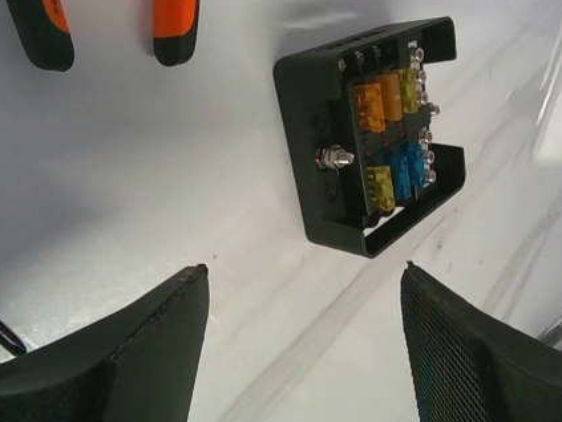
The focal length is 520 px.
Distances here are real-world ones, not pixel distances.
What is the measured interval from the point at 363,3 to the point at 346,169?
83mm

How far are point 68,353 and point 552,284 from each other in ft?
1.66

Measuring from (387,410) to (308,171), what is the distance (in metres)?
0.18

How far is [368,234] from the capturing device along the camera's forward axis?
22.4 cm

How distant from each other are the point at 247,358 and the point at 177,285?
0.11 meters

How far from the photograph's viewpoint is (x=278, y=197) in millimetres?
220

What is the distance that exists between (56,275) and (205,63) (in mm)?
87

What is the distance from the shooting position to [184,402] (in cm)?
12.8

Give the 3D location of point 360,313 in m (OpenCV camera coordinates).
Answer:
(0.042, 0.055, 0.274)

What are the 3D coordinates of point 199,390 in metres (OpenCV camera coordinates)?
(-0.032, 0.071, 0.206)

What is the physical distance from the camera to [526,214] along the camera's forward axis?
1.368 ft

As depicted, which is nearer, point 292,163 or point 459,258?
point 292,163

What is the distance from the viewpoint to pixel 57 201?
0.515 ft

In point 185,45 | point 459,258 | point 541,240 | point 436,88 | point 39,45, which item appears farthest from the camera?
point 541,240

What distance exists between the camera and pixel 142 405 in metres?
0.10

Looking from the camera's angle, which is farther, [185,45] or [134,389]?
[185,45]

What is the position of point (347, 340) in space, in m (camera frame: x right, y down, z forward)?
(0.035, 0.067, 0.270)

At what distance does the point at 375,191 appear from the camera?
0.22 m

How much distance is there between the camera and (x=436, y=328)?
109mm

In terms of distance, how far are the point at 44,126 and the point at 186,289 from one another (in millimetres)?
66

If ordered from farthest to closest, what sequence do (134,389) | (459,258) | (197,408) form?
1. (459,258)
2. (197,408)
3. (134,389)

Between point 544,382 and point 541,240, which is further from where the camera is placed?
point 541,240

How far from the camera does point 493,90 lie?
0.34 meters
